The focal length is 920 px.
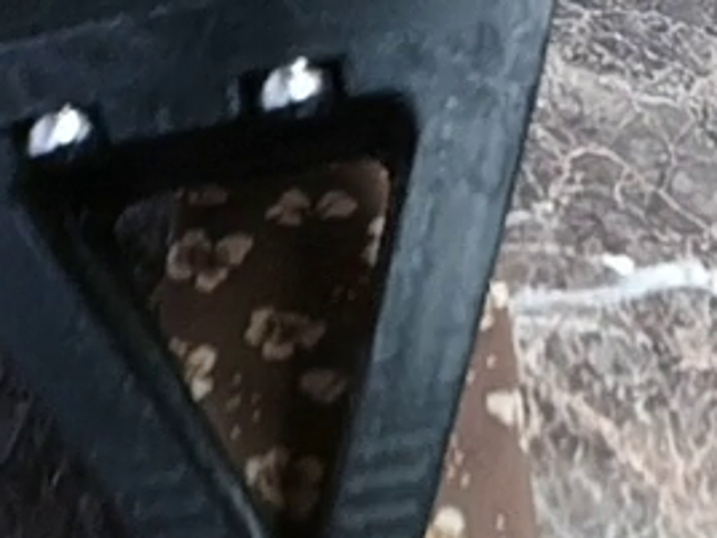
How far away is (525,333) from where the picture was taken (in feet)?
0.448

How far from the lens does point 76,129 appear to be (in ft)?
0.257

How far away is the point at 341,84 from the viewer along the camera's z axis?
7.7cm

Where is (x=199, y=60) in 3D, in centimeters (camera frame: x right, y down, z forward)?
(-1.3, -1.8, 7.6)

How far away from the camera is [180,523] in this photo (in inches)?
3.32

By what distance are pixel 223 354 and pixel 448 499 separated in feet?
0.105

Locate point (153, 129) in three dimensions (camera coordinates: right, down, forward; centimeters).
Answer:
(-1.8, -1.2, 7.8)

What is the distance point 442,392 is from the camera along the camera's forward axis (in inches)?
3.26

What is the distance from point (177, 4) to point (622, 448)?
0.087 metres

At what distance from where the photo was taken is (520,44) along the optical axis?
7.5 cm

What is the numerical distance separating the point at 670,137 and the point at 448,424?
0.104 metres

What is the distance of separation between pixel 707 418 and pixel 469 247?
0.068 meters

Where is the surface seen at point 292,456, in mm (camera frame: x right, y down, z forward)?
(-7, 20, 98)

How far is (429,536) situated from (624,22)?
0.133 m

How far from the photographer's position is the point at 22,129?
3.03 inches

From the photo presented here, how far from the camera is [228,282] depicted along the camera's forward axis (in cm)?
11.6

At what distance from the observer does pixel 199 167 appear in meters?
0.092
